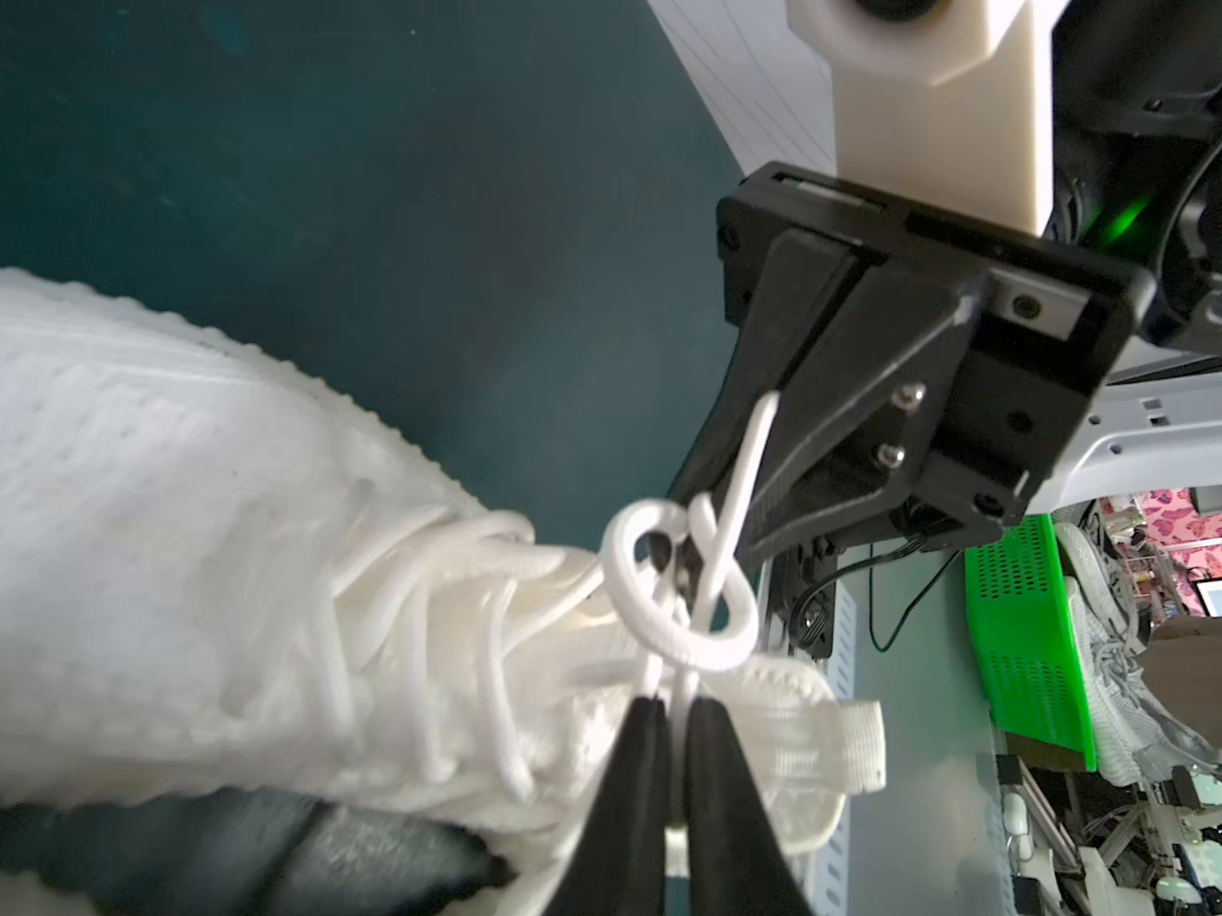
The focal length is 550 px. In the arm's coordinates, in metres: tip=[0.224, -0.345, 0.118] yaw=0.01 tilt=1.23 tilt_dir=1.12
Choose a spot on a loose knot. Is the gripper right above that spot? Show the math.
Loose knot: at (667, 624)
Spot straight below the gripper: (526, 738)
Offset right in the picture ≈ -0.013 m, ignoring height (the point only appears right of the landing spot because of the viewpoint)
Offset up in the picture ≈ 0.014 m
Picture right, in the arm's axes = (cos(yaw), sin(yaw)) = (cos(0.01), sin(0.01)) = (1.000, 0.010)
Picture up, in the arm's axes = (-sin(yaw), cos(yaw)) = (-0.010, 1.000)
Move = offset right × picture right + offset up × picture up = -0.013 × (1.000, 0.010) + 0.014 × (-0.010, 1.000) = (-0.013, 0.014) m
New position = tip + move = (0.224, -0.345) + (-0.013, 0.014) = (0.211, -0.331) m
Length of the move = √((-0.013)² + 0.014²) = 0.019 m
Lined up (within 0.02 m)? 0.019 < 0.02, so yes
